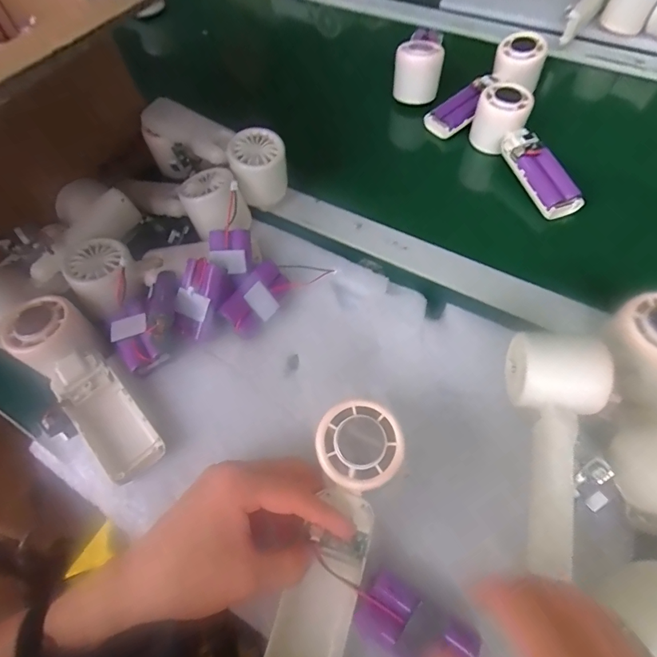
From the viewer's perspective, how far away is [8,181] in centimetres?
34.3

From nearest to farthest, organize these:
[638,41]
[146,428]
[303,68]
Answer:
[146,428] < [638,41] < [303,68]

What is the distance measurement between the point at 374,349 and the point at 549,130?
0.615 meters

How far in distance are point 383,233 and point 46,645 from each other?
395mm

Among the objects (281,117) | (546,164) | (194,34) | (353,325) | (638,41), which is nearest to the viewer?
(353,325)

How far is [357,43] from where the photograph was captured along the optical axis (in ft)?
2.596

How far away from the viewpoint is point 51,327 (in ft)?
1.046

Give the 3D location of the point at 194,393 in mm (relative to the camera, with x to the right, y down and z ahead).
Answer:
(-109, 53, 336)

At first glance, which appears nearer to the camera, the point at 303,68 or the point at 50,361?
the point at 50,361

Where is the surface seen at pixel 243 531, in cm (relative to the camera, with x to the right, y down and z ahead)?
(-4.7, 11.3, 23.0)

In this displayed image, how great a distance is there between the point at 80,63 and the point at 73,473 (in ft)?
0.980

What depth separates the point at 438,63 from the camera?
496mm

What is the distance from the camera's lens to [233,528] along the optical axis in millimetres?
229

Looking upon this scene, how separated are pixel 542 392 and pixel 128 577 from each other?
27.9 cm

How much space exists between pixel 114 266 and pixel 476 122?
0.417 m

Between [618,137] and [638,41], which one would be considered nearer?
[638,41]

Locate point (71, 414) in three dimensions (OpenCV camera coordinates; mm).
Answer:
(-199, 66, 320)

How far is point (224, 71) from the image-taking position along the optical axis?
91.8 centimetres

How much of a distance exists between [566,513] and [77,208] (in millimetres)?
468

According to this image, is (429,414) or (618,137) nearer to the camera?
(429,414)

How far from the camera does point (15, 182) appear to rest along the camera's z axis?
1.144 ft

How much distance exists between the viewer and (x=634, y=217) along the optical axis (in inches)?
26.28

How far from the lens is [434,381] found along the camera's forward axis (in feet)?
1.146
